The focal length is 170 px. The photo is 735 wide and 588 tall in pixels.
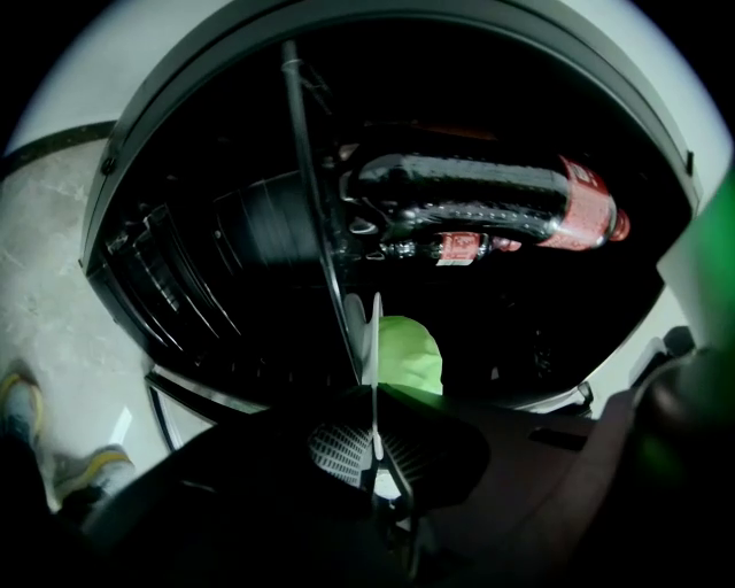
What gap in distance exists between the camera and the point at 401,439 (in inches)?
2.98

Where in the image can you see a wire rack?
(312, 184)

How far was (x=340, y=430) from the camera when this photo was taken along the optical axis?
7.0 centimetres
